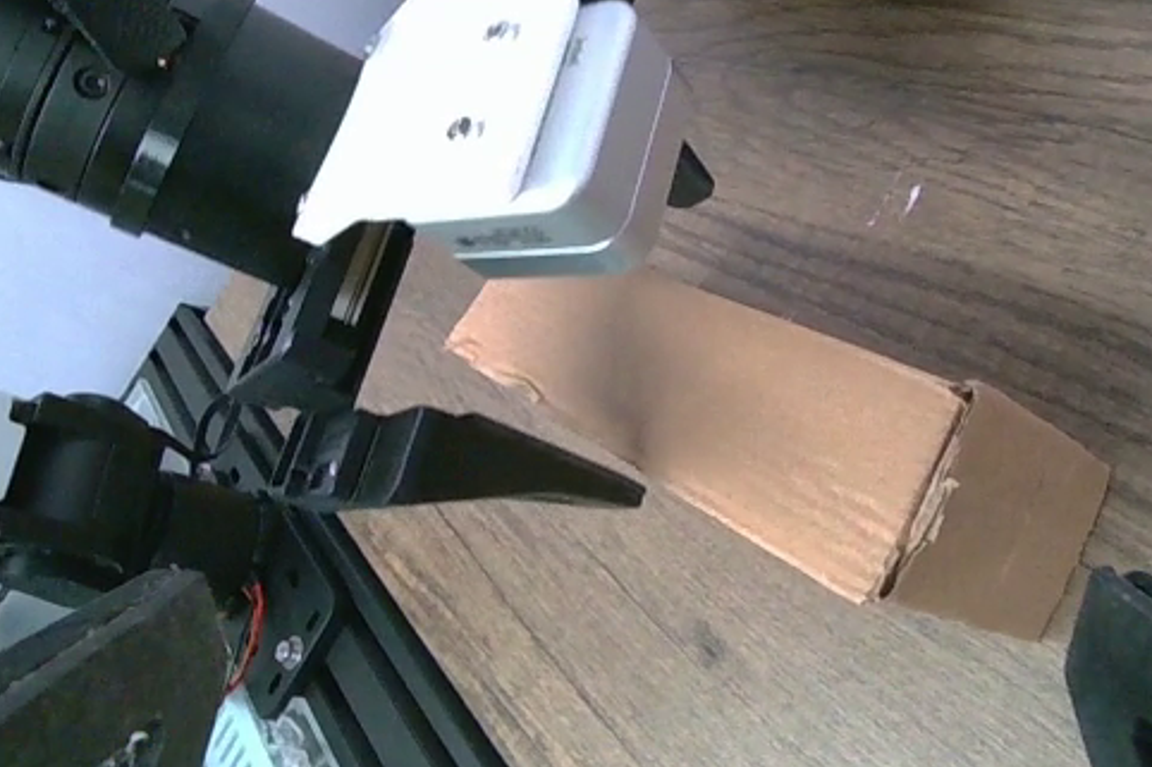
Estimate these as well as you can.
Question: The box at <904, 486>: how wide? I need it in centimetres. Round it.
Answer: The box at <904, 486>: about 5 cm.

Question: How long is the box at <904, 486>, as best you can tell? I need it in centimetres. Round it.
Answer: About 20 cm, I think.

